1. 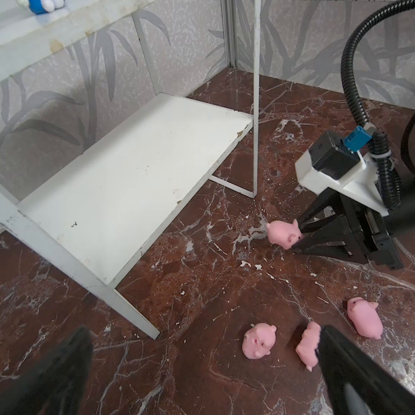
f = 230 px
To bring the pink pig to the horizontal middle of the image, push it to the left.
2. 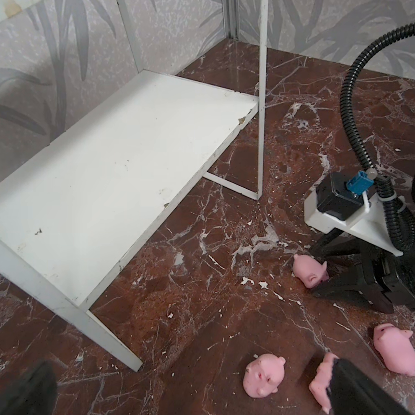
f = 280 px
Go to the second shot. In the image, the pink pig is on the right.
